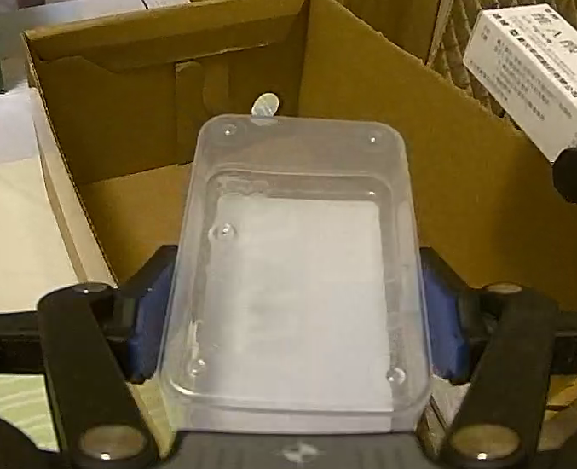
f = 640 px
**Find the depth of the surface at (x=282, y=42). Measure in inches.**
17.7

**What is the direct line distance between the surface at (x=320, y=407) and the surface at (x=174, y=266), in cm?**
4.1

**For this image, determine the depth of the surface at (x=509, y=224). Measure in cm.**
33.6

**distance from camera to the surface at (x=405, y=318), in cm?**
12.5

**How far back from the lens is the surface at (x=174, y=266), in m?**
0.129

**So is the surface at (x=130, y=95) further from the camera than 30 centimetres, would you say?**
Yes.

